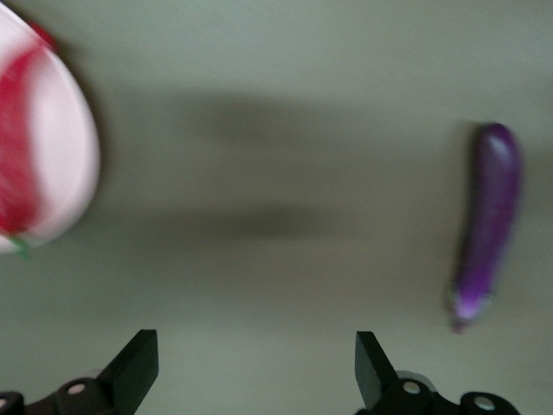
Prompt: Should the arm shift up or down, in the image from its camera, to be aimed at the chili pepper at 15,173?
Response: up

Prompt: How much does the wrist need to advance for the fingertips to be even with the chili pepper at 15,173 in centimeters?
Response: roughly 10.4 centimetres

Prompt: Is the chili pepper at 15,173 located at the right of the gripper, in this picture? Reply YES or NO.
Response: NO

